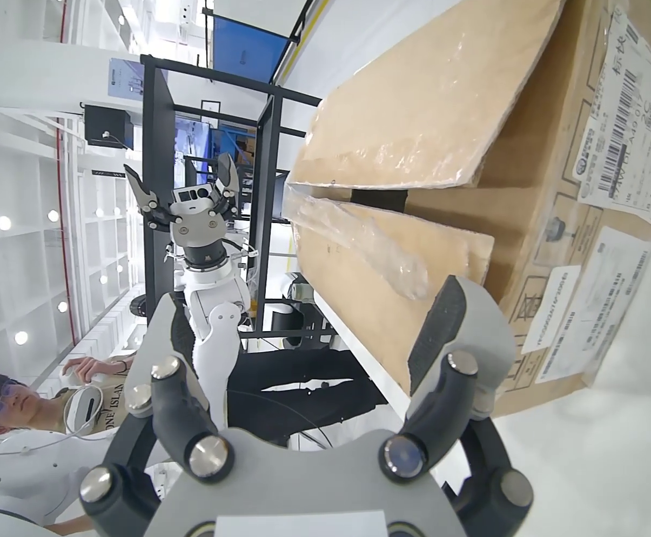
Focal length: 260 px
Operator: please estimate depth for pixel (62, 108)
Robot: About 122.0 inches.
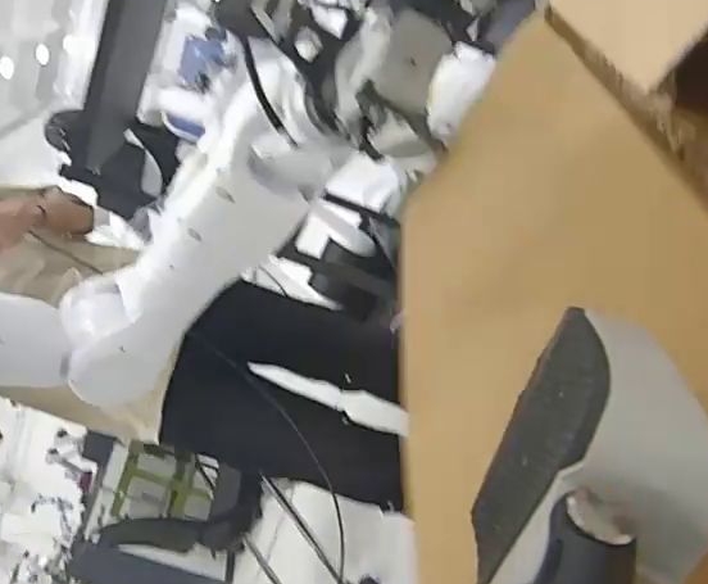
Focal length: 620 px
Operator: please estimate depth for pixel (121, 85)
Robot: About 35.8 inches.
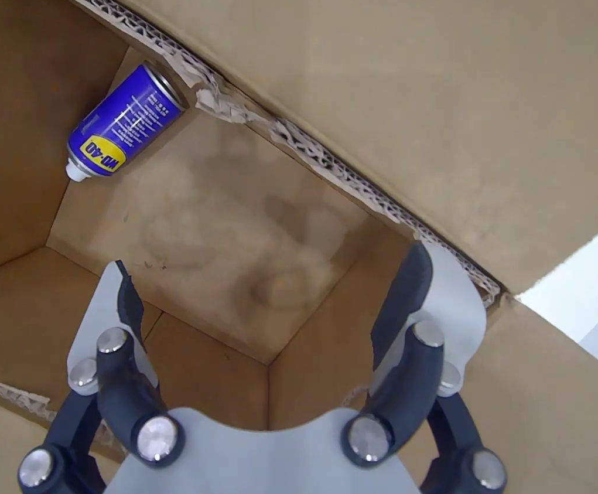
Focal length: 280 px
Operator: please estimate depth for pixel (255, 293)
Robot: About 12.7 inches.
